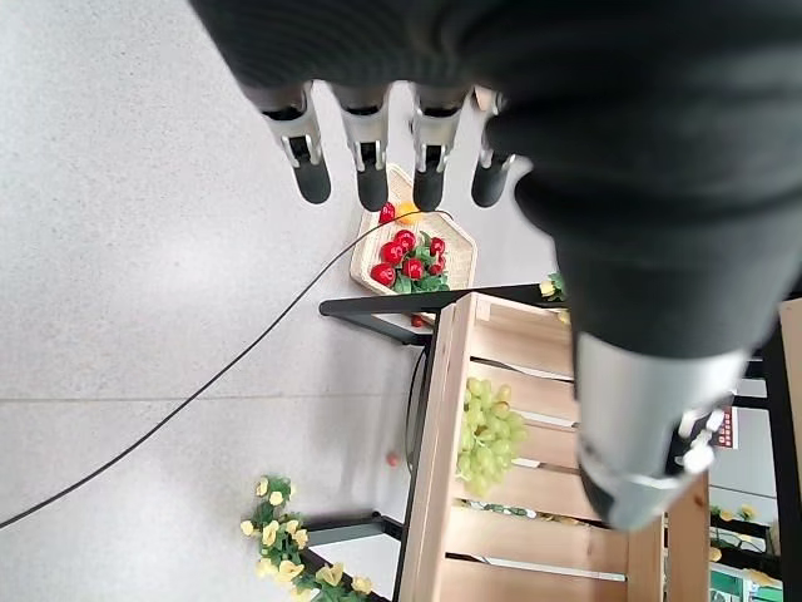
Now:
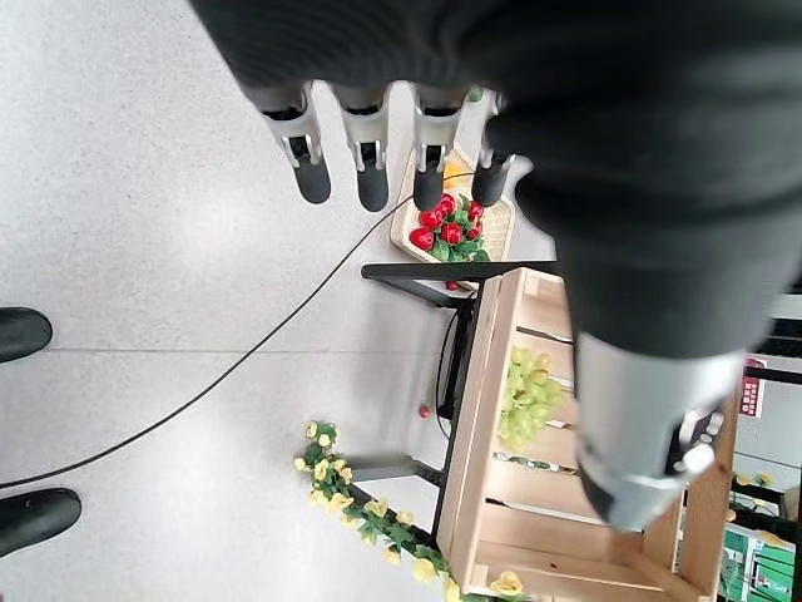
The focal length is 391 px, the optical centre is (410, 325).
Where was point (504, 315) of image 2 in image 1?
[458, 344]
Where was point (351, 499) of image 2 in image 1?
[301, 566]
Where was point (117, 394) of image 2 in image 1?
[25, 451]
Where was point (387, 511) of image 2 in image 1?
[342, 577]
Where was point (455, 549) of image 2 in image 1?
out of view
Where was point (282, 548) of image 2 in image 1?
out of view
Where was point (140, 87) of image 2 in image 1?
[75, 120]
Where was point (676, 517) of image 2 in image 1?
[658, 560]
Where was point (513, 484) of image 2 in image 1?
[477, 533]
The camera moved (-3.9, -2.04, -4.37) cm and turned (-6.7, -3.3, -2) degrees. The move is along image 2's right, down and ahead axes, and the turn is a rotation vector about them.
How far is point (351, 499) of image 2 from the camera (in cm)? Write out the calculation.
Same point in image 1: (301, 566)
Lens distortion: small
Without the rotation = (301, 566) rotated by (6.7, 3.3, 2) degrees = (324, 501)
Disparity in x = 324 - 351 = -27 px
Pixels from centre = 324 - 410 = -86 px
Depth = (focal length × move right - pixels from centre × move ahead) / disparity = (391 × (-3.9) - (-86) × (-4.37)) / (-27) = (-1524.9 - 375.82) / (-27) = -1900.72 / (-27) = 70.4 cm
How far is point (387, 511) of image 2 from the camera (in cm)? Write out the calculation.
Same point in image 1: (342, 577)
Lens distortion: small
Without the rotation = (342, 577) rotated by (6.7, 3.3, 2) degrees = (361, 513)
Disparity in x = 361 - 387 = -26 px
Pixels from centre = 361 - 410 = -49 px
Depth = (focal length × move right - pixels from centre × move ahead) / disparity = (391 × (-3.9) - (-49) × (-4.37)) / (-26) = (-1524.9 - 214.13) / (-26) = -1739.03 / (-26) = 66.9 cm
